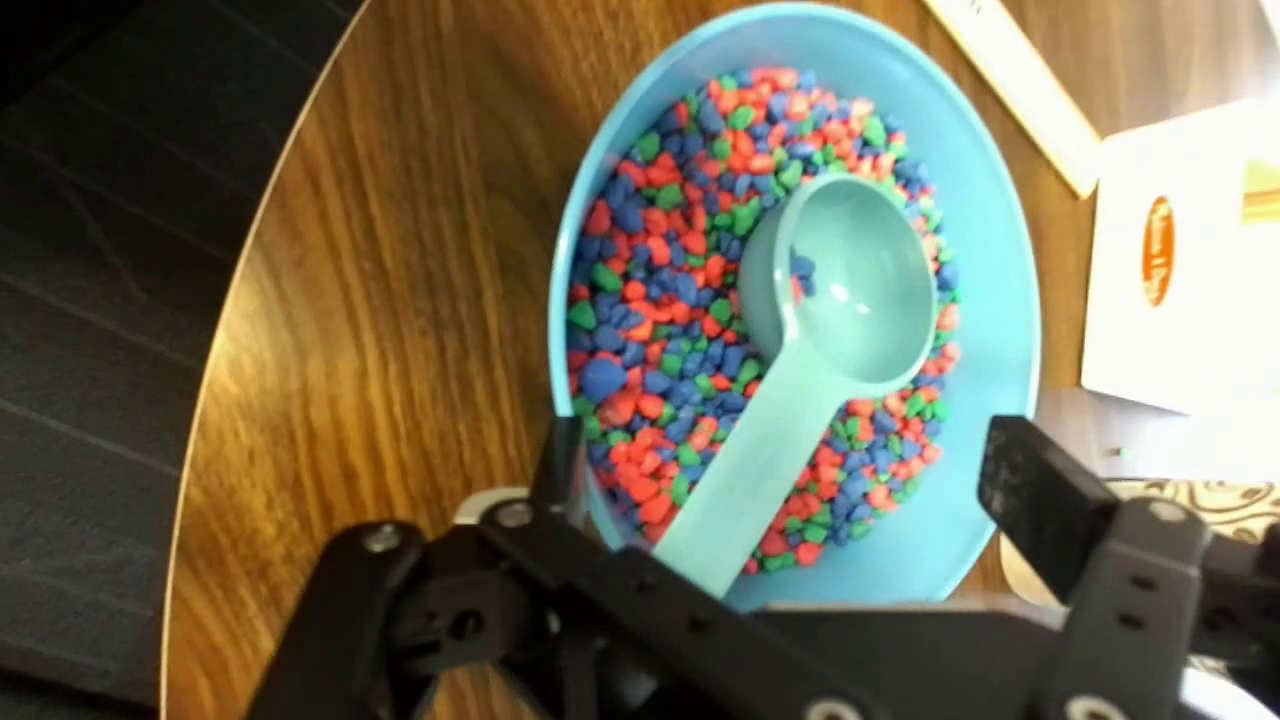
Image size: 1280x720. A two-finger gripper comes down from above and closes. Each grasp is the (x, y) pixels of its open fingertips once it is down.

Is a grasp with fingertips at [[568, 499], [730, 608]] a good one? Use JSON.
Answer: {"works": false, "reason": "off_balance"}

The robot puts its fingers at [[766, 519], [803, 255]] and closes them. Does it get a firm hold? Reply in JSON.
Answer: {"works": false, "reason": "slips"}

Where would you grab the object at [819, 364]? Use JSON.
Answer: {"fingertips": [[707, 301], [863, 418]]}

